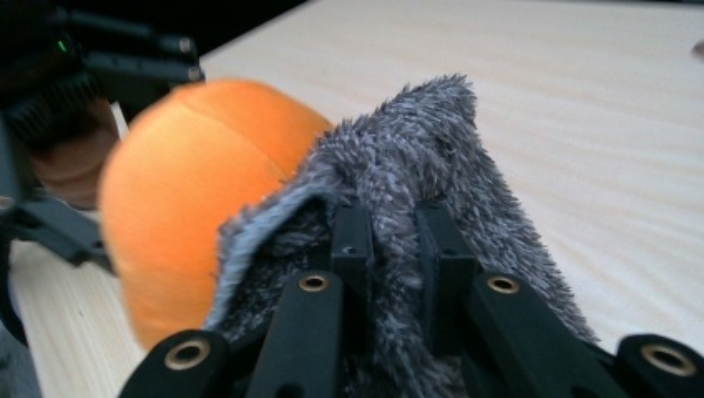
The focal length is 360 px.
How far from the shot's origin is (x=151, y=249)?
0.115 meters

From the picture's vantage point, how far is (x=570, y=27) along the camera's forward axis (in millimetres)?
377

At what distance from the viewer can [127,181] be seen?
0.374ft

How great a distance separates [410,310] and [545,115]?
0.872 feet

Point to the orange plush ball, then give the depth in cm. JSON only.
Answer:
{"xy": [200, 191], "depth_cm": 10.8}

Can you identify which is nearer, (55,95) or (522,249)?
(522,249)

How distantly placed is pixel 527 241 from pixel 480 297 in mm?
58

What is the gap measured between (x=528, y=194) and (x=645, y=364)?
0.646 ft

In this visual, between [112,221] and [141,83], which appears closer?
[112,221]

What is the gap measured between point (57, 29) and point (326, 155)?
147 millimetres

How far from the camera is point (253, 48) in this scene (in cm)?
52.3

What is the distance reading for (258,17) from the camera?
670 mm

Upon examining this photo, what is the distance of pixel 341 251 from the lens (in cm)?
7.3

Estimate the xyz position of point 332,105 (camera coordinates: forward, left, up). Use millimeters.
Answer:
(363, 18, 96)

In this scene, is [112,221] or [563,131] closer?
[112,221]

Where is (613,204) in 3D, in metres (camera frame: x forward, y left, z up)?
(0.216, -0.159, -0.003)

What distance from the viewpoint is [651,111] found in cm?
26.5

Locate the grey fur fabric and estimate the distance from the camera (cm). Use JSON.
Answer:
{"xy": [415, 156], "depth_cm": 9.8}

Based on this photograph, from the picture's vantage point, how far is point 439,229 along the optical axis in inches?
3.24
